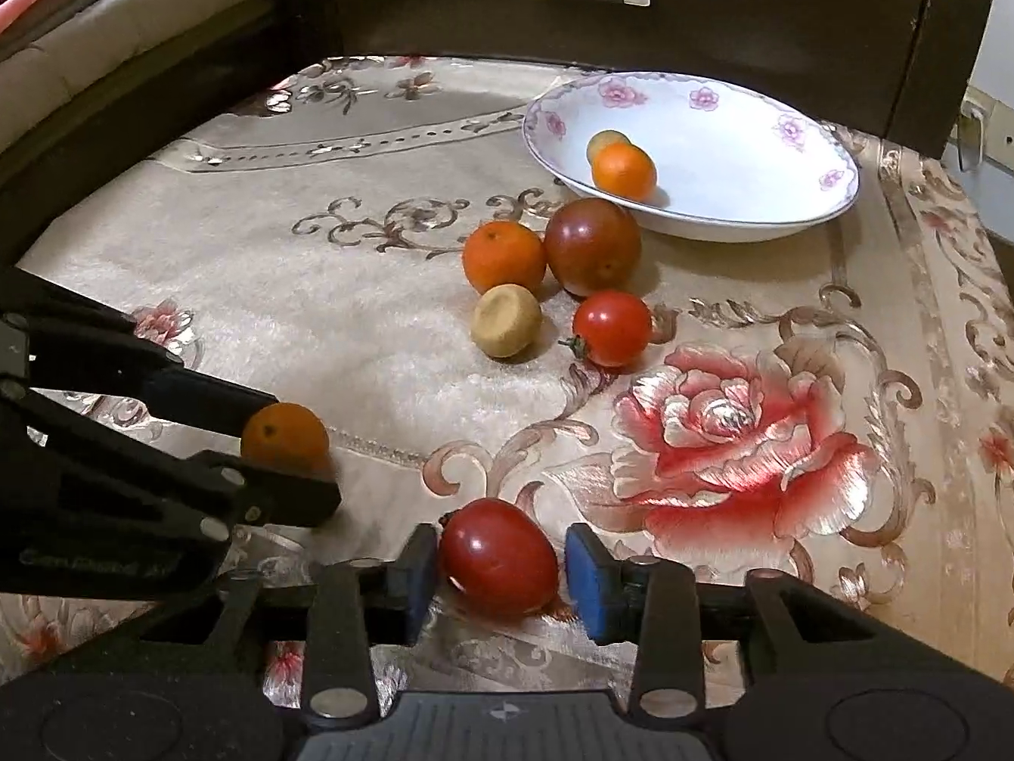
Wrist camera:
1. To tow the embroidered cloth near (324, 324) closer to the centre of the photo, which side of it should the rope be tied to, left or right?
right
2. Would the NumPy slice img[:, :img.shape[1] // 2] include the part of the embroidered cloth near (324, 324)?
yes
